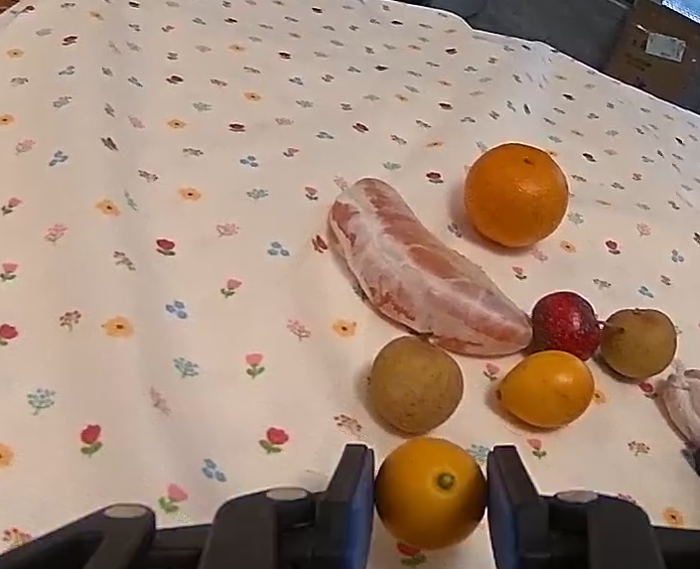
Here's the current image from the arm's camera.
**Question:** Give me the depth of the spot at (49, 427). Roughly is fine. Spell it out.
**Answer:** one hundred seventy-four millimetres

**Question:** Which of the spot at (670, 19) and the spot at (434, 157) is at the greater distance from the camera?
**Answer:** the spot at (670, 19)

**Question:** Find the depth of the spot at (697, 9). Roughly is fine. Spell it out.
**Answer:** two thousand four hundred seventy-eight millimetres

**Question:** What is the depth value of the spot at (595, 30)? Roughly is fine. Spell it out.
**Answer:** two thousand five hundred sixty-six millimetres

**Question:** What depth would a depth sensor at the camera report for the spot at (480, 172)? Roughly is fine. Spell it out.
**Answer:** two hundred eighty-five millimetres

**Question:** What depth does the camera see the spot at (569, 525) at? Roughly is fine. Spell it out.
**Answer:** one hundred three millimetres

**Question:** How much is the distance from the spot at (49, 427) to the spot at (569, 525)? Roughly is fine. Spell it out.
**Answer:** one hundred thirty millimetres

